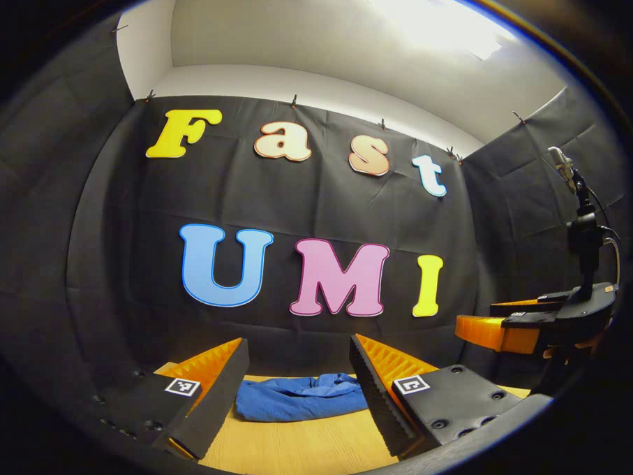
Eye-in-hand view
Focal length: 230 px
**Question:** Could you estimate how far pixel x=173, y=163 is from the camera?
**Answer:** It's 73.1 centimetres away.

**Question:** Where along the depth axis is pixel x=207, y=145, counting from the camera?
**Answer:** It's roughly 78.6 centimetres from the lens.

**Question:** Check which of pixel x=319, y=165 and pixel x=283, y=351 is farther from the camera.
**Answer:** That would be pixel x=319, y=165.

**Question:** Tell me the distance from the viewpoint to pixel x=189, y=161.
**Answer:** Roughly 75.2 centimetres.

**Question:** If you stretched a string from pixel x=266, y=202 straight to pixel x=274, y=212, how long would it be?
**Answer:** It comes to 5.2 centimetres.

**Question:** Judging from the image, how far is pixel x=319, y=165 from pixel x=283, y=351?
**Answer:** They're about 84.6 centimetres apart.

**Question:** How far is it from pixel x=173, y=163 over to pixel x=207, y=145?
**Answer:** It comes to 16.7 centimetres.

